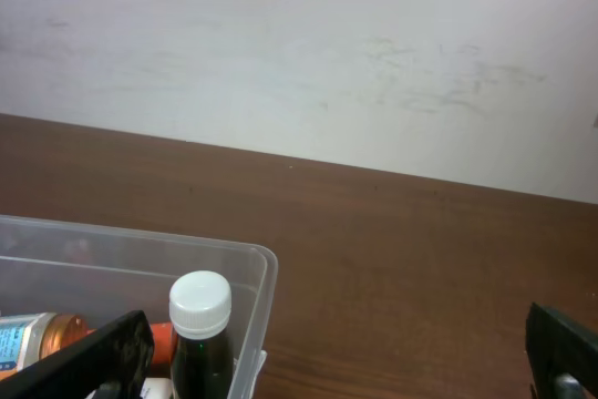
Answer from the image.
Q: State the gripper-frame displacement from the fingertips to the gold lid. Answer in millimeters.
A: left: 155, down: 89 and forward: 88
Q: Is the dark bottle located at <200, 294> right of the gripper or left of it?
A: left
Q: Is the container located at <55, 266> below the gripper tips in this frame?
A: no
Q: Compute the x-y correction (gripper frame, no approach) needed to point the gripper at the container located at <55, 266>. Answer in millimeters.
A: left: 195 and down: 81
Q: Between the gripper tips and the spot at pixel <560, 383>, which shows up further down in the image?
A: the spot at pixel <560, 383>
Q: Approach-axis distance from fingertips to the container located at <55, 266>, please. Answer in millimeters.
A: 140
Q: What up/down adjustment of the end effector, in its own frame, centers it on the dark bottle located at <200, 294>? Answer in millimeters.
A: down: 46
